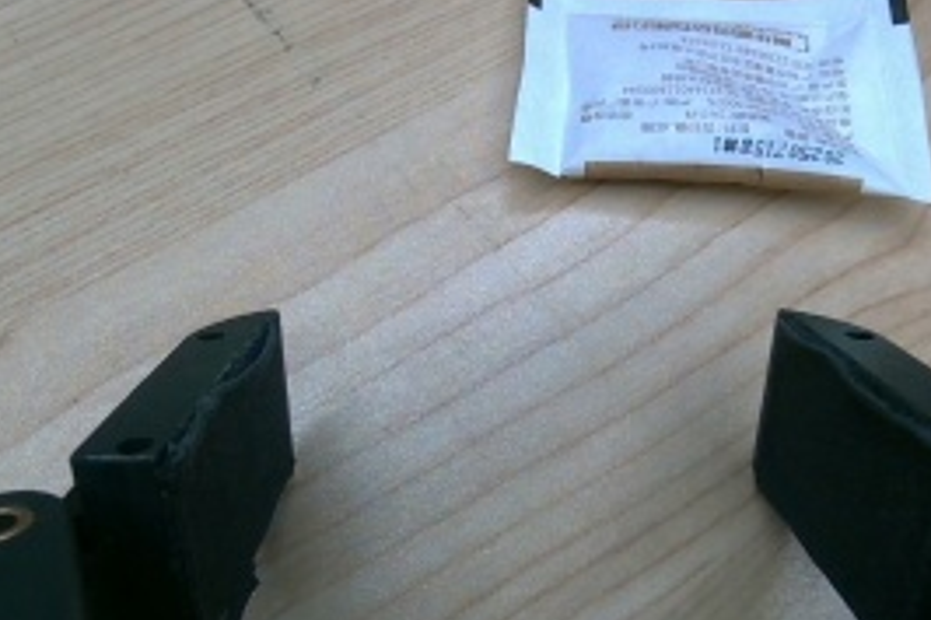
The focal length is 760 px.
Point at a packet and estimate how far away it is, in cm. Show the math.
Location: (684, 89)
Edges: (526, 64), (920, 91)
Span in the image = √((920 − 526)² + (91 − 64)²) = 395 px
Real span ≈ 6.6 cm
Distance from the camera = focal length × real span / span in the image = 760 × 6.6 / 395 = 12.7 cm
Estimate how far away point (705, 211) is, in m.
0.12
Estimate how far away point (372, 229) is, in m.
0.12
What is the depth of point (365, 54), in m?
0.14
